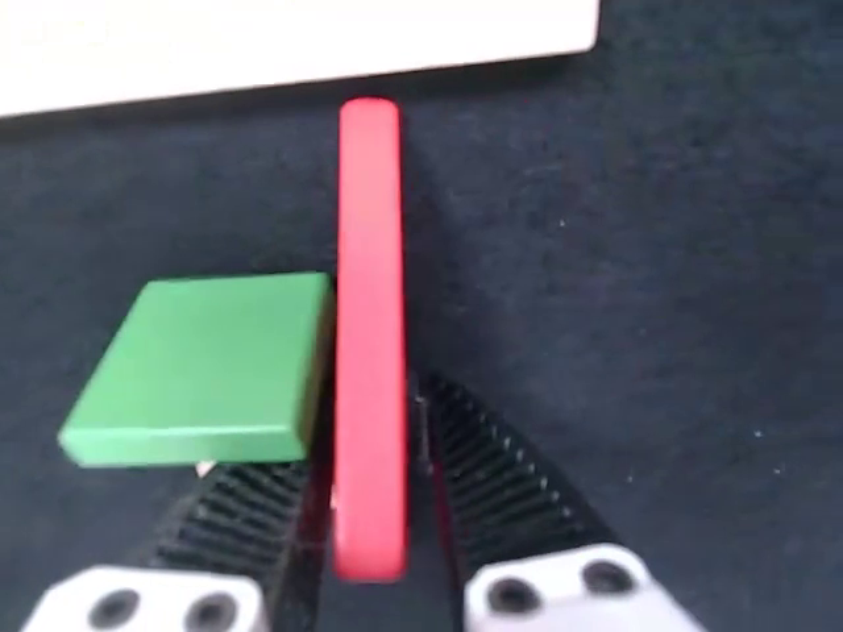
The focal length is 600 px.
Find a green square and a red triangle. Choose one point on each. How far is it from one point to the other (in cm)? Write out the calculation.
Green square: at (198, 369), depth ≈ 9.3 cm
Red triangle: at (369, 329), depth ≈ 9.2 cm
Difference in the image plane ≈ 2.7 cm
Depth difference = 9.3 - 9.2 = 0.1 cm
Total distance = sqrt(difference in the image plane^2 + depth difference^2) = sqrt(2.7^2 + 0.1^2) = 2.7 cm
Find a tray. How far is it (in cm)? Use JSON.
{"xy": [290, 40], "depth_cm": 8.6}
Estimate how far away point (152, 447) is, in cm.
8.8
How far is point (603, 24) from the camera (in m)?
0.088
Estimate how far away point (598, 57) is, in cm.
9.0
